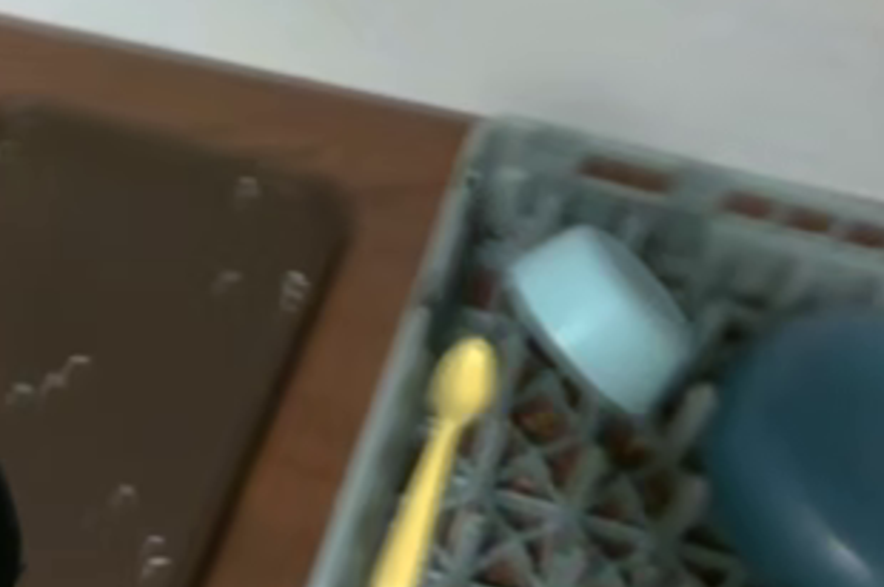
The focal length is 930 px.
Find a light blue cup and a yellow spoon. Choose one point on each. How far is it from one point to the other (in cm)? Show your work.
Light blue cup: at (591, 300), depth ≈ 49.9 cm
Yellow spoon: at (466, 383), depth ≈ 54.8 cm
Gap in the image plane ≈ 8.6 cm
Depth gap = 54.8 - 49.9 = 4.9 cm
Straight-line distance = sqrt(gap in the image plane^2 + depth gap^2) = sqrt(8.6^2 + 4.9^2) = 9.9 cm
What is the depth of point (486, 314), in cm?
60.4
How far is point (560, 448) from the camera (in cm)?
55.2
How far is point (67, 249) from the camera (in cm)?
62.6
